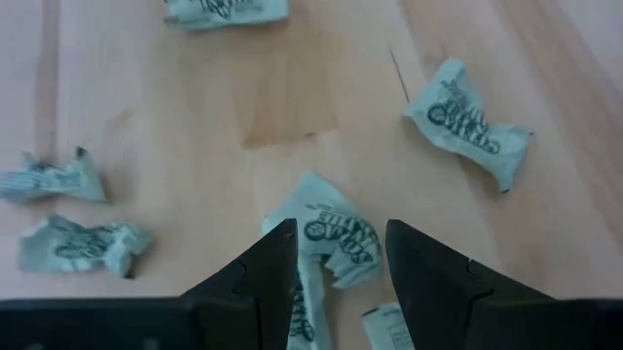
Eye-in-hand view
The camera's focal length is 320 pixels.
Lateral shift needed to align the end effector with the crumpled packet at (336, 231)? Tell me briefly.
Probably 0.2 cm to the left.

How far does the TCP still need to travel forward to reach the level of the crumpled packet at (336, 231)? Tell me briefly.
0.7 cm from the fingertips.

